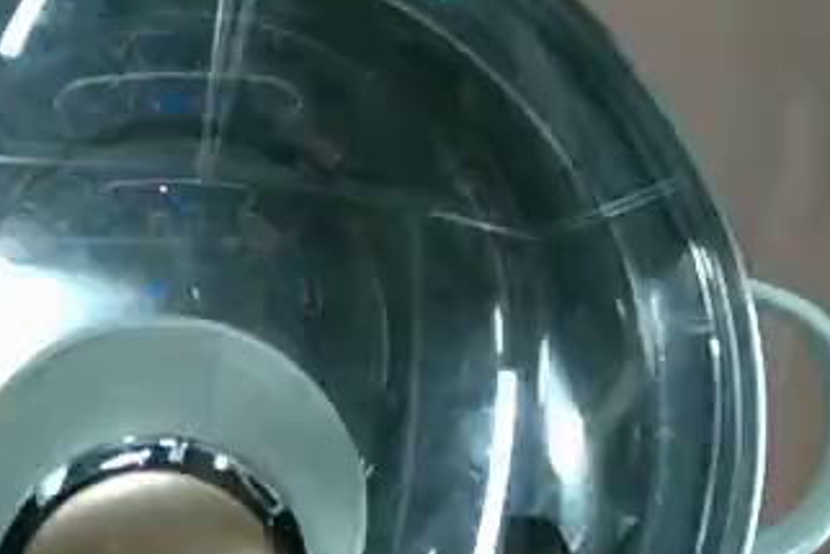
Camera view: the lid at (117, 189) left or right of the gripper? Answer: Left
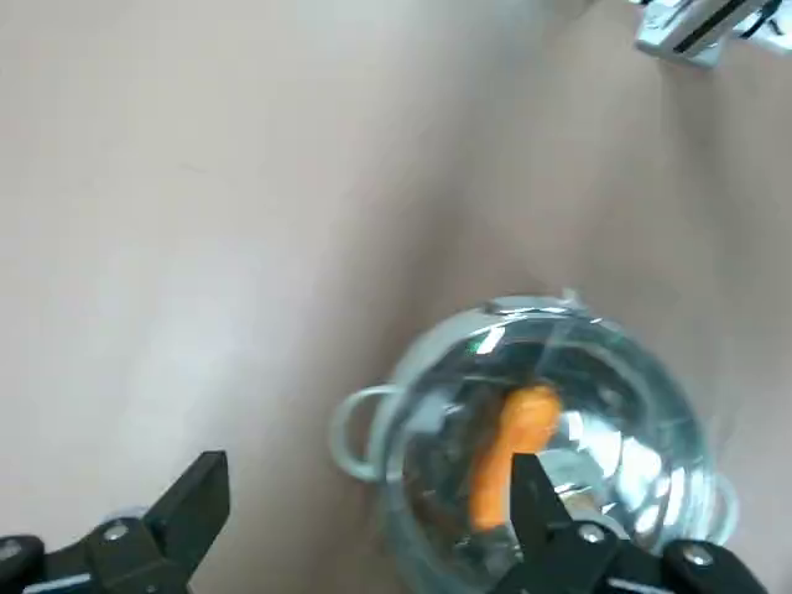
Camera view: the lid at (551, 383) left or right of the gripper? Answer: Right
